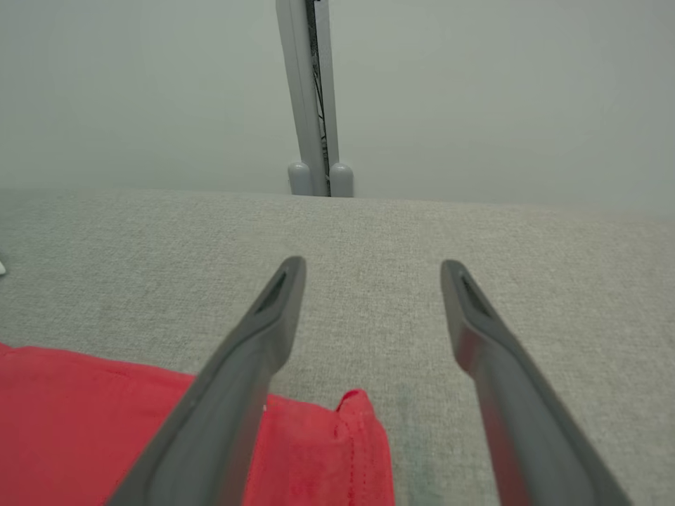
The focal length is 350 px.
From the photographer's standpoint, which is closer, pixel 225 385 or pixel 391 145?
pixel 225 385

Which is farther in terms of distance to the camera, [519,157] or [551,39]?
[519,157]

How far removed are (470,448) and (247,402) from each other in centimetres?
11.5

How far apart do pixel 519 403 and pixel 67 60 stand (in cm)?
71.6

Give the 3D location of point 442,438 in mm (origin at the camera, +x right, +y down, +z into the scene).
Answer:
(45, 80, 143)

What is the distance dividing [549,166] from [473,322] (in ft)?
1.750

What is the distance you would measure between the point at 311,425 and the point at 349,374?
0.037m

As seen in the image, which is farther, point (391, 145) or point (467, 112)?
point (391, 145)

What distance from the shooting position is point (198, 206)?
300 millimetres

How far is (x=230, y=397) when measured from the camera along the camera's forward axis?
0.218 feet

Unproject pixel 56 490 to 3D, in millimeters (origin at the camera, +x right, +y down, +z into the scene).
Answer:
(-109, 92, 138)

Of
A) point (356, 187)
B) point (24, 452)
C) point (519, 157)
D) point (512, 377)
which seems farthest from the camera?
point (356, 187)

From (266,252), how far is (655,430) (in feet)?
0.771

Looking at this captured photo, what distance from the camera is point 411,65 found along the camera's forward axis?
44.5 cm

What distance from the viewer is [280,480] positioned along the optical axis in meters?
0.128

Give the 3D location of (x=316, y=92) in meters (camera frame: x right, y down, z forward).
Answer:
(-0.030, -0.241, 0.513)

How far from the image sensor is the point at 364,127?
1.704 feet

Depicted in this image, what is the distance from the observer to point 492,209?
0.930 ft

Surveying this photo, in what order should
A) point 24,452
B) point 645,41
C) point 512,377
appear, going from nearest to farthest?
point 512,377, point 24,452, point 645,41

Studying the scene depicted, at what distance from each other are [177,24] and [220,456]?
568 millimetres

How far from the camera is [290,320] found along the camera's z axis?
90 mm

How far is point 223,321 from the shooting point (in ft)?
0.651

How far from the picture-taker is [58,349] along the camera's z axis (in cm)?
18.3
